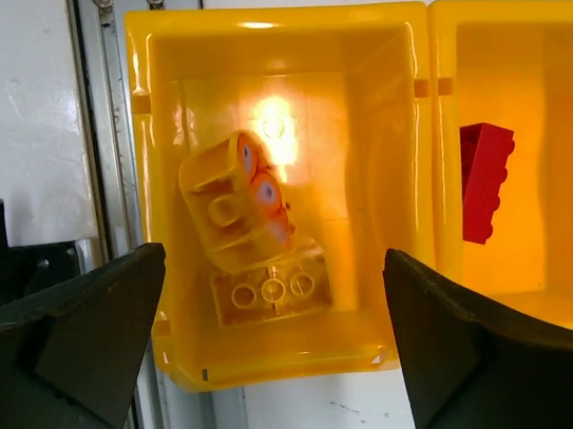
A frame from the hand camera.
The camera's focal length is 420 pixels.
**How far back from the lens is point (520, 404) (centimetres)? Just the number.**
6.3

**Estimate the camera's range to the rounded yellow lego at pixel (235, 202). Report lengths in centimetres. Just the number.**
19.0

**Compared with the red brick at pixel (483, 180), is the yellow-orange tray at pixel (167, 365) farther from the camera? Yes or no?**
no

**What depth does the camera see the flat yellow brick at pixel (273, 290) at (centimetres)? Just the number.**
22.3

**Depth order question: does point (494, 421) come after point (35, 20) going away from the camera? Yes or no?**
no

